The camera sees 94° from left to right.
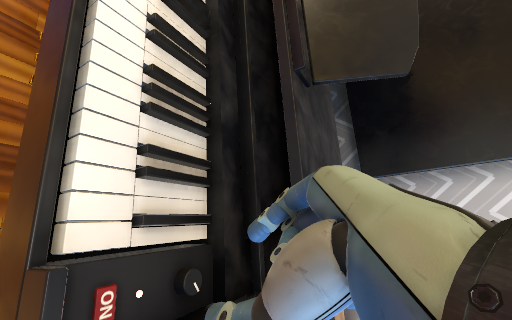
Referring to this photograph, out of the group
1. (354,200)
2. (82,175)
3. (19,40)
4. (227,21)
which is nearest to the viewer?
(354,200)

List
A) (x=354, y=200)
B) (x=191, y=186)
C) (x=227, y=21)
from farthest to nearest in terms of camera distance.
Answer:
(x=227, y=21) → (x=191, y=186) → (x=354, y=200)

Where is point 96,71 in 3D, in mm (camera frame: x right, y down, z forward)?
(-146, -81, 220)

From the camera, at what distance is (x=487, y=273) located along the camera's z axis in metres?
0.036

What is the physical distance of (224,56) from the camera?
1.244 ft

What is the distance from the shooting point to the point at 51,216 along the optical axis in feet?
0.599

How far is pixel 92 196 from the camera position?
7.78 inches

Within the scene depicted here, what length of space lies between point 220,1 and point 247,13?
0.050m

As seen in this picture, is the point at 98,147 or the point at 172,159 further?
the point at 172,159

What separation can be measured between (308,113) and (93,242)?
30.6 cm

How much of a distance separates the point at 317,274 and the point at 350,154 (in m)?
0.561

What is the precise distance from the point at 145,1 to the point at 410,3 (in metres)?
0.422

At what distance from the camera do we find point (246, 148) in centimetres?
35.7

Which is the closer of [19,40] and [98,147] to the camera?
[98,147]

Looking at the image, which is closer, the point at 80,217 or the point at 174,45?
the point at 80,217

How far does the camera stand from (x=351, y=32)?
0.406 m

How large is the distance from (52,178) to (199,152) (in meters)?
0.158

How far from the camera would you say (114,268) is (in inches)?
7.76

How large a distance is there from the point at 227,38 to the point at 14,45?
0.752m

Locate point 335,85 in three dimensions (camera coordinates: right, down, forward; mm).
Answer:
(212, -199, 642)

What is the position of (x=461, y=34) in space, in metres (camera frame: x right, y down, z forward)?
(0.411, -0.251, 0.481)

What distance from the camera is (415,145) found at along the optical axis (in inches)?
19.06

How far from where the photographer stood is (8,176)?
65.0 centimetres
